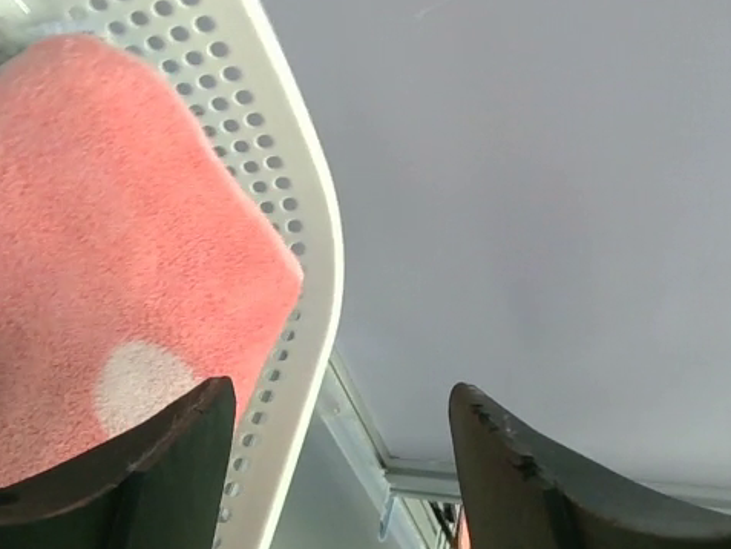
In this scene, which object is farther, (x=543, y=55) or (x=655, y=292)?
(x=655, y=292)

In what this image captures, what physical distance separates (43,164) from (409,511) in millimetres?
567

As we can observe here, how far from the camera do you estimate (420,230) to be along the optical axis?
1.244 feet

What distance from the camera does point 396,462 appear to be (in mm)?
597

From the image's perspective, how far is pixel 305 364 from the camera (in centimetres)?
28.2

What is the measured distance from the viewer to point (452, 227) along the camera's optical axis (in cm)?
37.1

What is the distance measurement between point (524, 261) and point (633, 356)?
0.12m

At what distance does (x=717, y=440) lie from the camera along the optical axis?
0.46m

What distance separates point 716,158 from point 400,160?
0.521ft

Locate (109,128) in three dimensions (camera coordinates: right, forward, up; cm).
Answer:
(-8.1, 18.9, 4.6)

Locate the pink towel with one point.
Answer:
(40, 250)

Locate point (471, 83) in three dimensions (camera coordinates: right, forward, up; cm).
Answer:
(5.2, 30.2, 9.3)

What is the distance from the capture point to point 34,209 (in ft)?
0.56

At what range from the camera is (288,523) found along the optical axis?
41.2 centimetres

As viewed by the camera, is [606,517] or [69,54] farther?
[69,54]

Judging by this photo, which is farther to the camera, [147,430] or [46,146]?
[46,146]

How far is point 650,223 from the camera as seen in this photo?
33.5cm

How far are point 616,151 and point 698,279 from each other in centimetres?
10.5
